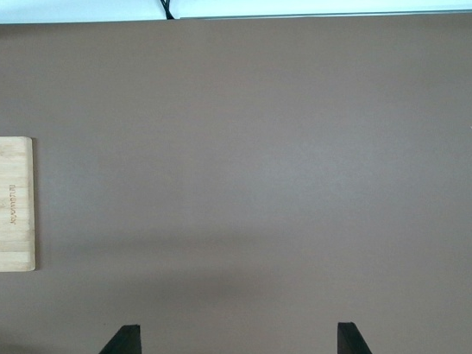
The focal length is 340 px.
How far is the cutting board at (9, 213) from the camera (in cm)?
59.7
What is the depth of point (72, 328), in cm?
60.6
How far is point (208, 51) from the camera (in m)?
0.589
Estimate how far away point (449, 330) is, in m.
0.601
